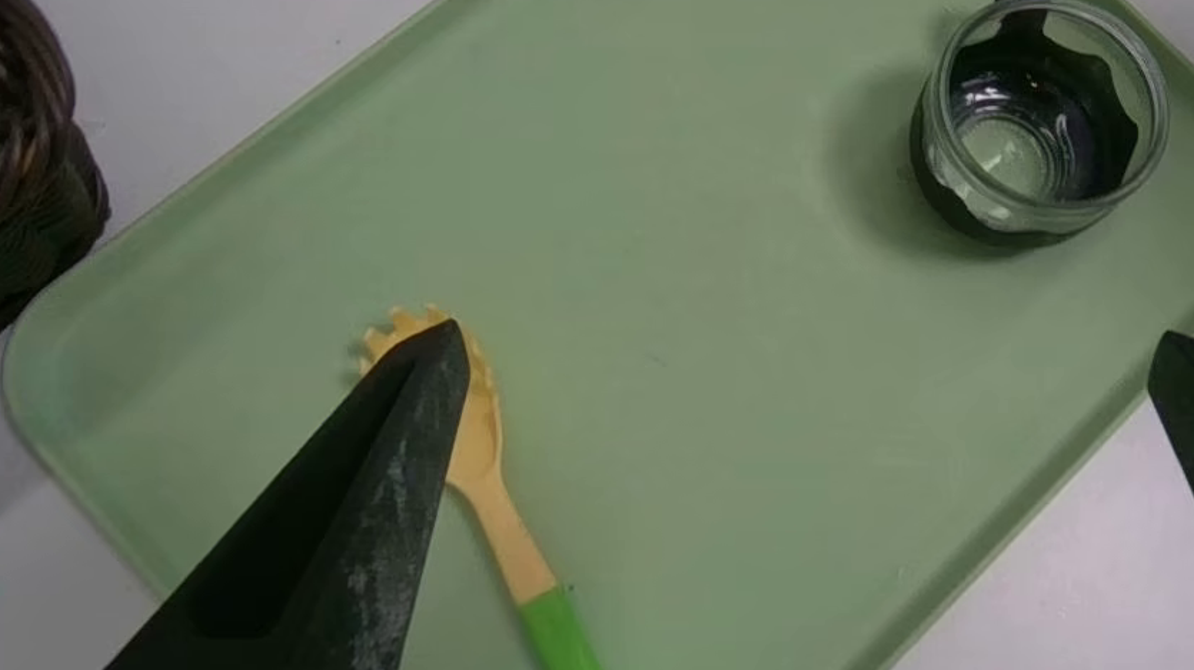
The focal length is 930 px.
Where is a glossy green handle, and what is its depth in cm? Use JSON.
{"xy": [538, 592], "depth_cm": 28.0}
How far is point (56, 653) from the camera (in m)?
0.278
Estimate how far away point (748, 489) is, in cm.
30.5
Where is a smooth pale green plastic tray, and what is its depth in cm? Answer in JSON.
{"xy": [708, 36], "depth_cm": 33.8}
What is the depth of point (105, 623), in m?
0.281
